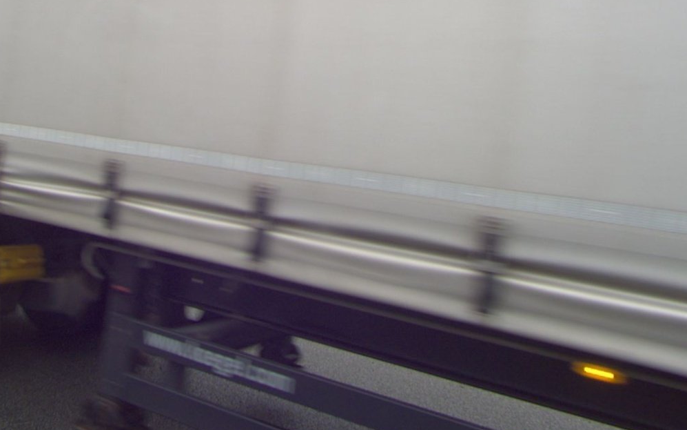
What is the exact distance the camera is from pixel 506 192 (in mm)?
1988

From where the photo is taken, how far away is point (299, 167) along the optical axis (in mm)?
2088

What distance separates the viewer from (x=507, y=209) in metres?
1.87

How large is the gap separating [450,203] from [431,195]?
2.2 inches

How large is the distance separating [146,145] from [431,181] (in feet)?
3.29

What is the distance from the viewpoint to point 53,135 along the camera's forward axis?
250 cm

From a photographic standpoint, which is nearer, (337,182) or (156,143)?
(337,182)

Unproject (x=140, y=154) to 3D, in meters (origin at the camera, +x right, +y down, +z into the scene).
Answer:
(-0.71, -0.20, 2.30)

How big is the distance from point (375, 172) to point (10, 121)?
1.55m

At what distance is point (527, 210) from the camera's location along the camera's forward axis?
1.85 metres

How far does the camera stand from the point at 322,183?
6.76 feet

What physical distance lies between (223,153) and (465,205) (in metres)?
0.79

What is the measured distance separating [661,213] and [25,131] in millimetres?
2176

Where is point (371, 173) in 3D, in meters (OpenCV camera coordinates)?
(0.08, -0.12, 2.02)

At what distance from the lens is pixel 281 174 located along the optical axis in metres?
2.10

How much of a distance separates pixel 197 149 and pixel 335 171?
20.4 inches

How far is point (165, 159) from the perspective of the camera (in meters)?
2.29

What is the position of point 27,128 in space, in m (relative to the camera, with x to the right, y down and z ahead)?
(-1.25, -0.33, 2.54)

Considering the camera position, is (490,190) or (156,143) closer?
(490,190)

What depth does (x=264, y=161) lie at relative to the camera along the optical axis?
213 cm
